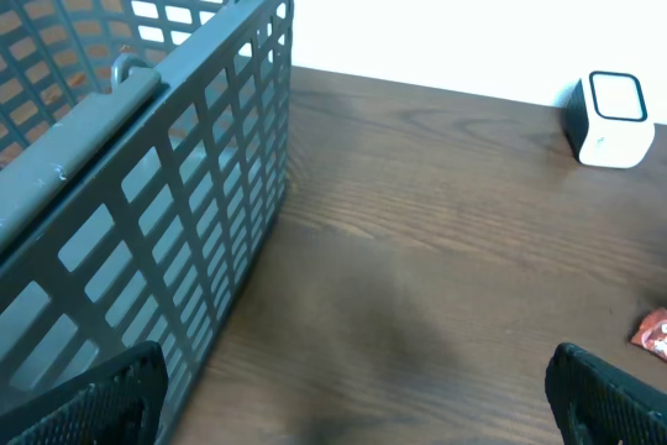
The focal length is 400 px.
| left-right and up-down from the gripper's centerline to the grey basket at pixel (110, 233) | 94 millimeters left; 0 millimeters up |
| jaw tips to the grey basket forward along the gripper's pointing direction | 67 millimeters |
